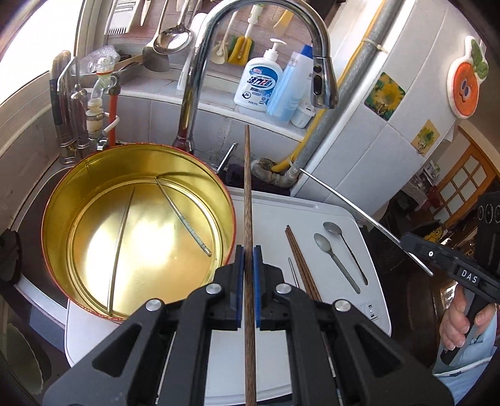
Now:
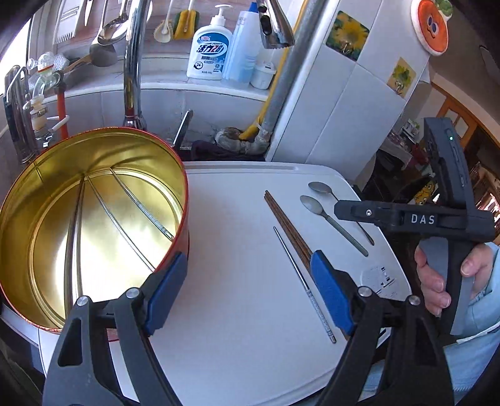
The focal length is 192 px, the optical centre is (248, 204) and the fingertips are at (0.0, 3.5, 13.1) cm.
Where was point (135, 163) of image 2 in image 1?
[180, 178]
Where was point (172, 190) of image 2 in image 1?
[212, 212]
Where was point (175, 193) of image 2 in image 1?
[215, 215]
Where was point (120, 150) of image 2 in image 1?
[168, 164]
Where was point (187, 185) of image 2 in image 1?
[234, 215]
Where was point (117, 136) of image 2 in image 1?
[169, 153]
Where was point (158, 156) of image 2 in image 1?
[205, 182]
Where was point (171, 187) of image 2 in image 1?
[212, 209]
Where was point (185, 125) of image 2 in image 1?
[229, 155]
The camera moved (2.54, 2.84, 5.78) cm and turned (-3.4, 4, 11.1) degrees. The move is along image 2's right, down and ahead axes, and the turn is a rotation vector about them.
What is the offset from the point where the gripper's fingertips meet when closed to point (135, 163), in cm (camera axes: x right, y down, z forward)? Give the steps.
Match in image 1: (180, 178)
Lens distortion: too large to triangulate
Depth by eye ≈ 26.5 cm
Right of the camera ≈ -18.1 cm
Down from the camera ≈ -6.7 cm
Offset = (right, down, depth) − fingertips = (-18.1, -6.7, 26.5) − (0.0, 3.5, 13.1) = (-18.1, -10.2, 13.4) cm
Would closing now pinch that exact spot? no
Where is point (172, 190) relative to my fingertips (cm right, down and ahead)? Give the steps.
Match in image 1: (212, 212)
Lens distortion: too large to triangulate
Depth by eye ≈ 26.0 cm
Right of the camera ≈ -10.9 cm
Down from the camera ≈ -2.0 cm
Offset = (right, down, depth) − fingertips = (-10.9, -2.0, 26.0) − (0.0, 3.5, 13.1) = (-10.9, -5.5, 12.9) cm
Would closing now pinch that exact spot? no
